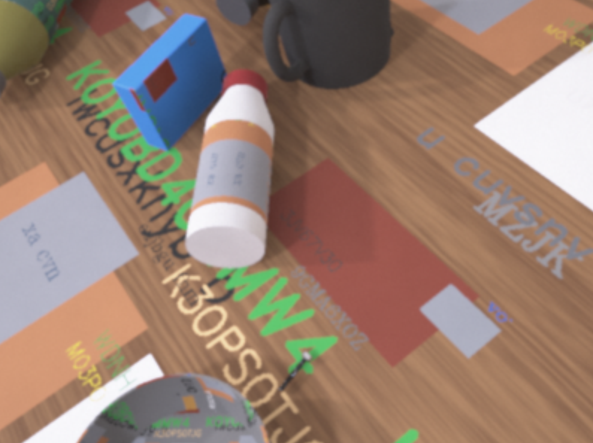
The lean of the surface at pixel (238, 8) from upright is 1 deg.
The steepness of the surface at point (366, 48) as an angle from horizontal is 87 deg.
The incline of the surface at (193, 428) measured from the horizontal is 0 deg.
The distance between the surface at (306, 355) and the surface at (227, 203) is 9.1 cm.
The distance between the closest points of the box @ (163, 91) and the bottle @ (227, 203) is 2.1 cm.
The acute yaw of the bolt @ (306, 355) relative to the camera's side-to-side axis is 50 deg.
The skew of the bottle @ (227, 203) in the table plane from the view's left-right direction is 88 deg.
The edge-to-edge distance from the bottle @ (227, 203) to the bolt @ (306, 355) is 6.1 cm.
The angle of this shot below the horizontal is 53 deg.
